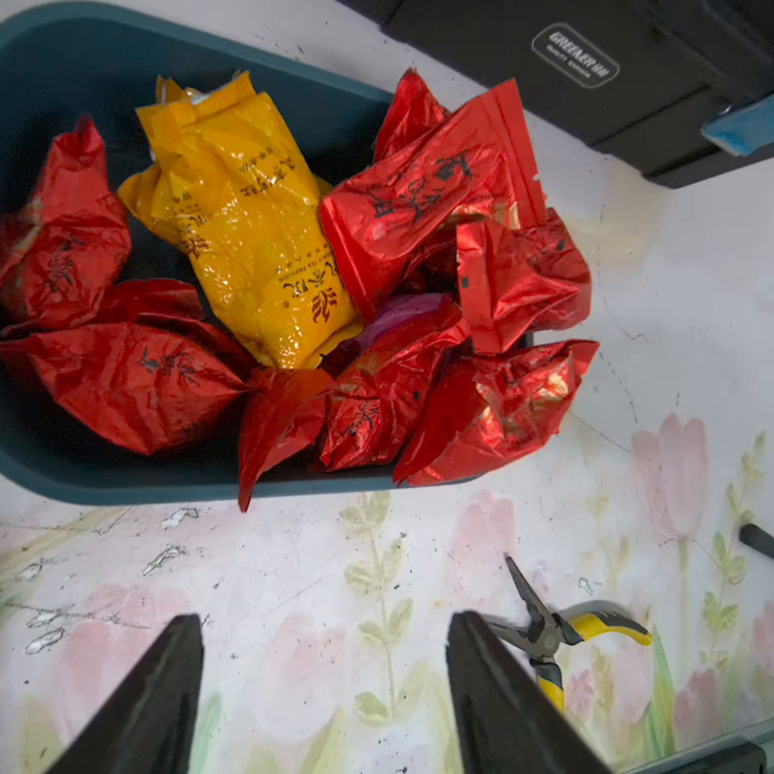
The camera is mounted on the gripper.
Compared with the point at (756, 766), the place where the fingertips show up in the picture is higher.
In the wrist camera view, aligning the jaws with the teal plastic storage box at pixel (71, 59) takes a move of 3.6 inches to the left and 4.5 inches up.
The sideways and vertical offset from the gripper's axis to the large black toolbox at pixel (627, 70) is 7.2 inches to the right and 5.0 inches up.
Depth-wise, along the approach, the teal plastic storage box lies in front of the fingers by 5.1 inches.
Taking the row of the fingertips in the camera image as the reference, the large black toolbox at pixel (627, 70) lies above it.
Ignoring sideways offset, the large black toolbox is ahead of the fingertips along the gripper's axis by 10.2 inches.
